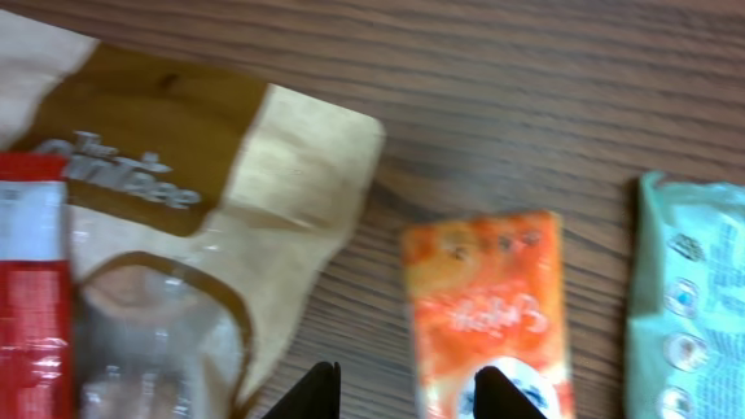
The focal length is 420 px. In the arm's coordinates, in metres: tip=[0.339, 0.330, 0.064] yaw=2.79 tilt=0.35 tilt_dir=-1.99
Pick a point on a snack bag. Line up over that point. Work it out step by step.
Snack bag: at (485, 280)
Where the gripper would land: (407, 327)
Gap right in the picture ≈ 0.025 m
Gap up in the picture ≈ 0.016 m
Picture right, in the arm's axes = (cos(yaw), sin(yaw)) = (cos(2.79), sin(2.79)) = (-0.939, 0.344)
Picture up, in the arm's axes = (-sin(yaw), cos(yaw)) = (-0.344, -0.939)
Move = gap right * picture right + gap up * picture up = 0.025 * (-0.939, 0.344) + 0.016 * (-0.344, -0.939) = (-0.029, -0.006) m
New position = tip + move = (0.339, 0.330) + (-0.029, -0.006) = (0.310, 0.324) m
Distance to move = sqrt((-0.029)^2 + (-0.006)^2) = 0.030 m
Lined up already (within 0.02 m)? 0.030 >= 0.02, so no
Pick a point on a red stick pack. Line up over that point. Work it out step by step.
Red stick pack: at (35, 383)
Where the gripper would land: (407, 327)
Gap right in the picture ≈ -0.118 m
Gap up in the picture ≈ -0.017 m
Picture right, in the arm's axes = (cos(yaw), sin(yaw)) = (cos(2.79), sin(2.79)) = (-0.939, 0.344)
Picture up, in the arm's axes = (-sin(yaw), cos(yaw)) = (-0.344, -0.939)
Move = gap right * picture right + gap up * picture up = -0.118 * (-0.939, 0.344) + (-0.017) * (-0.344, -0.939) = (0.117, -0.025) m
New position = tip + move = (0.339, 0.330) + (0.117, -0.025) = (0.456, 0.305) m
Distance to move = sqrt(0.117^2 + (-0.025)^2) = 0.120 m
Lined up already (within 0.02 m)? 0.120 >= 0.02, so no
